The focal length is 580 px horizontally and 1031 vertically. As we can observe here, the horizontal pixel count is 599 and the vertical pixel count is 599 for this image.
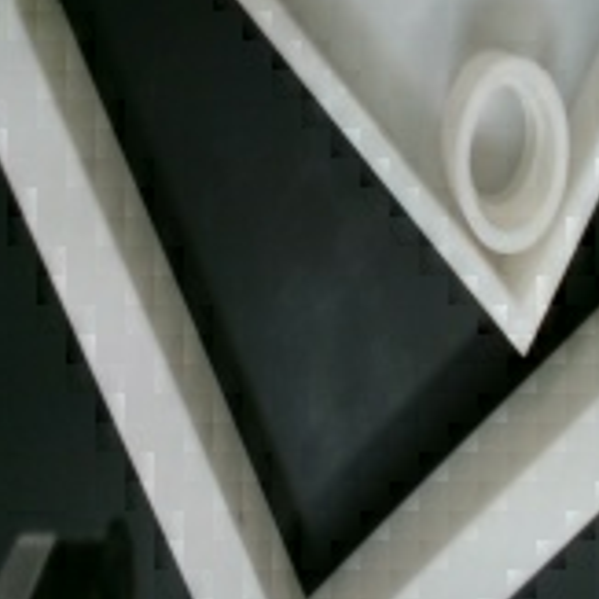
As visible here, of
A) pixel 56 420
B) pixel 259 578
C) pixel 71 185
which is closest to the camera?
pixel 71 185

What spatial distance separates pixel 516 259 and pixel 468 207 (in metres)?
0.021

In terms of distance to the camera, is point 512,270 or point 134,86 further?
point 134,86

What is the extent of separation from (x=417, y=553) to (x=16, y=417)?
148mm

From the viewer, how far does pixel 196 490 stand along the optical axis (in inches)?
7.60

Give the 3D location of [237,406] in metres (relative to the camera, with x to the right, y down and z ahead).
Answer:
(-0.023, 0.022, 0.217)

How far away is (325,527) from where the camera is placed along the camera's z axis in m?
0.224

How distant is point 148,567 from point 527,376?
0.488ft

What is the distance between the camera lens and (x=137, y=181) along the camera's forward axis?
8.07 inches

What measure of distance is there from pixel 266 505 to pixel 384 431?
0.155 feet

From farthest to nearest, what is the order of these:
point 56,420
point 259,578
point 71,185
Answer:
point 56,420 > point 259,578 > point 71,185

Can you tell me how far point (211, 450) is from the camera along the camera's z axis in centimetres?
19.6

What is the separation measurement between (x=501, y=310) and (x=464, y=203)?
2.2cm

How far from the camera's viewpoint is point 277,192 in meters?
0.203

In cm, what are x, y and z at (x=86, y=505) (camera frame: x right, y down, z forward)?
(-8.0, 4.3, 22.6)

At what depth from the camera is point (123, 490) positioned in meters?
0.225

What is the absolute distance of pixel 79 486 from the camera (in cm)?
22.5

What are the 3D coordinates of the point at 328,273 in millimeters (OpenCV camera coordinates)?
(11, -5, 207)

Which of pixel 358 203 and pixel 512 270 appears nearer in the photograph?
pixel 512 270

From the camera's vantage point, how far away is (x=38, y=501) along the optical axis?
0.227 meters

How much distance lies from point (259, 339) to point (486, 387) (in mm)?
85

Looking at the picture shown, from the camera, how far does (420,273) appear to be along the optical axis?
0.206 m
